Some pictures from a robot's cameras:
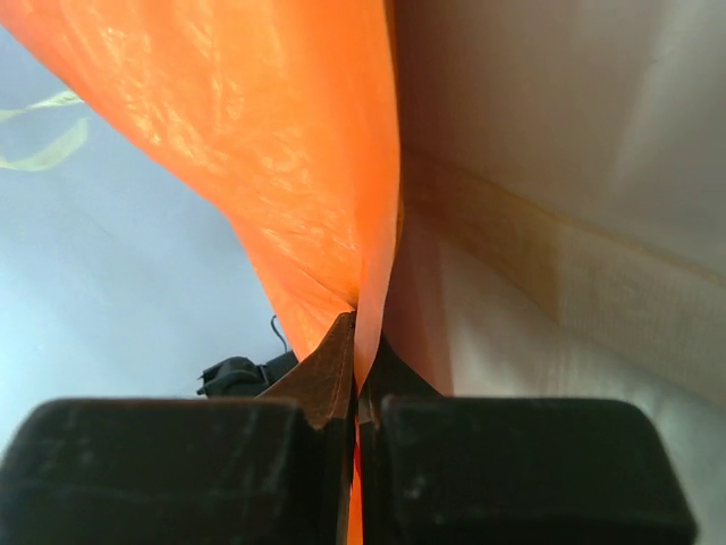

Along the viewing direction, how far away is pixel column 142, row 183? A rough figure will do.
710 mm
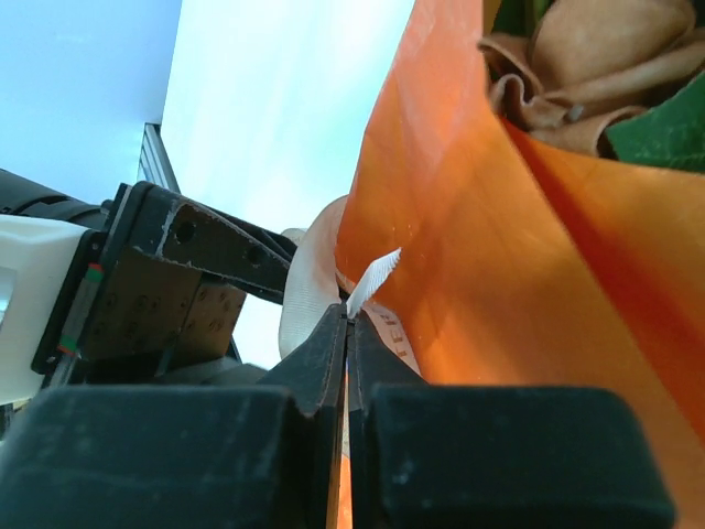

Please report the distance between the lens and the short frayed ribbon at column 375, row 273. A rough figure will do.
134 mm
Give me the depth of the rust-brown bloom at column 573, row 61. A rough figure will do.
79 mm
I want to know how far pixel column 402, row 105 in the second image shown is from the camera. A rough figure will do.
155 mm
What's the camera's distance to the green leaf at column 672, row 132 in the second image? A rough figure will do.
66 mm
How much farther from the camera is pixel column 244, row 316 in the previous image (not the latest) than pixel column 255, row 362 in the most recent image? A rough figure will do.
484 mm
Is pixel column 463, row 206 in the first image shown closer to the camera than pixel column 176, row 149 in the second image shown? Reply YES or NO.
YES
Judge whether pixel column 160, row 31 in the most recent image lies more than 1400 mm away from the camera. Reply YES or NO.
NO
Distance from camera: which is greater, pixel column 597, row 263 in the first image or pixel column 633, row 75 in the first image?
pixel column 597, row 263 in the first image
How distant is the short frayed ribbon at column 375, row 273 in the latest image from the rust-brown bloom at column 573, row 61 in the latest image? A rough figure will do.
76 mm
